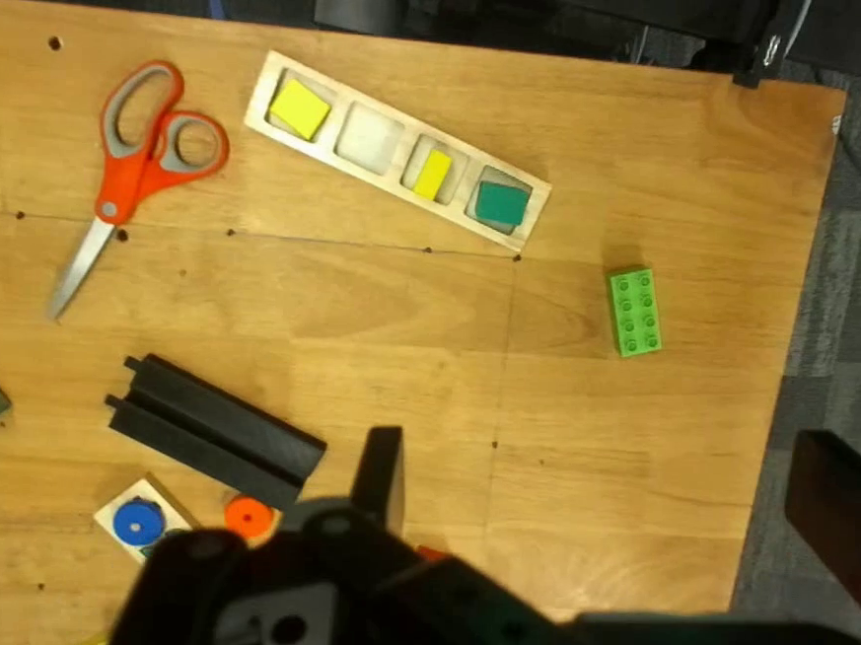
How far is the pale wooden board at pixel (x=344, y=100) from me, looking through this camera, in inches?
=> 19.9 in.
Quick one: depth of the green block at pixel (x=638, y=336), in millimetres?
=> 551 mm.
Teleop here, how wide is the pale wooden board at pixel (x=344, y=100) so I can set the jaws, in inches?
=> 2.2 in.
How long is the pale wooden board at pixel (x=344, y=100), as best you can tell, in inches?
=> 8.6 in.
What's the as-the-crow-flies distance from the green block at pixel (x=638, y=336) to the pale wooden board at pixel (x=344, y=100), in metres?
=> 0.275 m.
